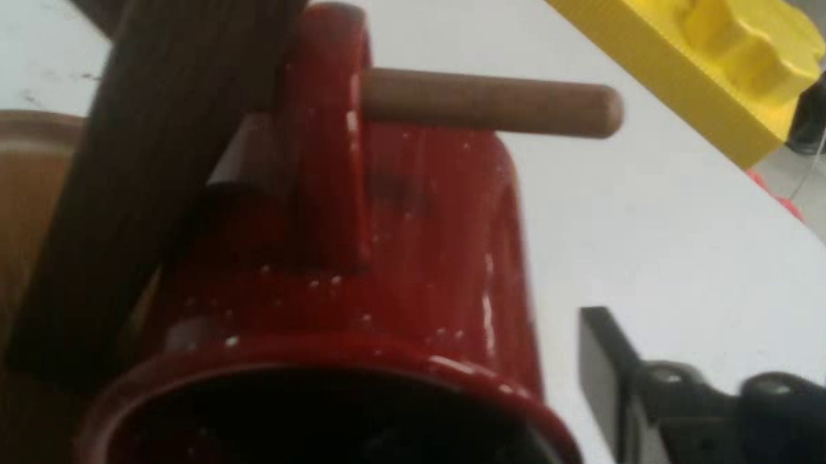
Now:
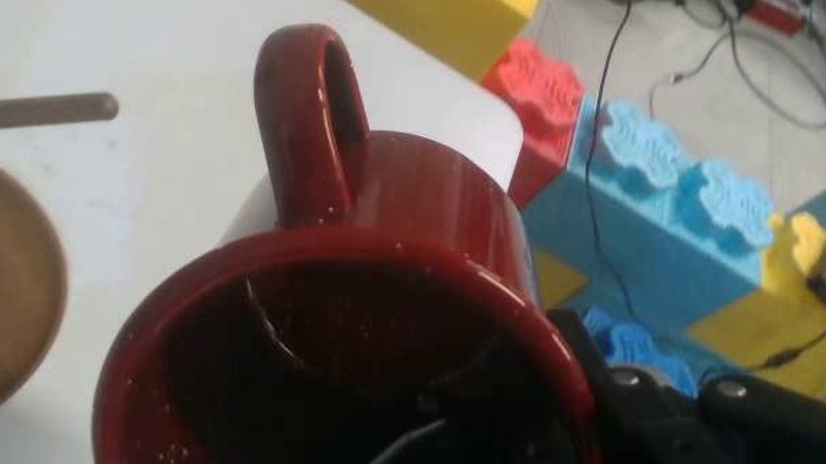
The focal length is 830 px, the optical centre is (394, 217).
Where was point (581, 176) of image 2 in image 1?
hidden
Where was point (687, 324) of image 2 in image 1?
out of view
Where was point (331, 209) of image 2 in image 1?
moved
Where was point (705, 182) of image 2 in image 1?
out of view
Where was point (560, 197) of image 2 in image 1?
hidden
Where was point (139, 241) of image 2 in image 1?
hidden
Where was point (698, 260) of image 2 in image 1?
out of view
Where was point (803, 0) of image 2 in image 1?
out of view
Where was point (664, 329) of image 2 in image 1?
out of view
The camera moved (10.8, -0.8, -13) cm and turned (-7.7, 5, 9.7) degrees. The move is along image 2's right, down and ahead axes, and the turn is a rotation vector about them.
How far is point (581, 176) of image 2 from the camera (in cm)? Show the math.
Match in image 1: hidden, so can't triangulate
Estimated depth ~ 100.1 cm
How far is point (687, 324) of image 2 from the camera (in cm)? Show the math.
Match in image 1: out of view, so can't triangulate
Estimated depth ~ 112.3 cm
